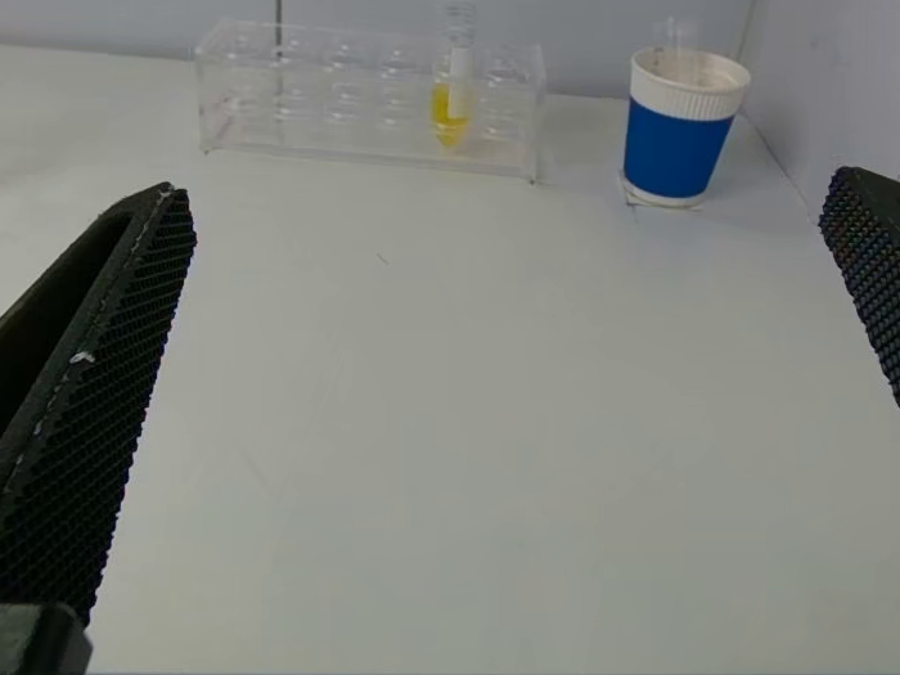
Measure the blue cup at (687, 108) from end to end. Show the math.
Real size ≈ 10.4 cm
Edges: (678, 206), (693, 52)
Size in the image = √((693 − 678)² + (206 − 52)²) = 155 px
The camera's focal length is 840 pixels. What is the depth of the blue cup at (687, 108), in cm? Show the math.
Distance from the camera = focal length × real size / size in the image = 840 × 10.4 / 155 = 56.4 cm
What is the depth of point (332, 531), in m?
0.32
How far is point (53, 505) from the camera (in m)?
0.08
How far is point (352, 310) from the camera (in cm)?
44.4
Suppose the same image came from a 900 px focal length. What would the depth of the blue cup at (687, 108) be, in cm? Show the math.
Distance from the camera = focal length × real size / size in the image = 900 × 10.4 / 155 = 60.4 cm
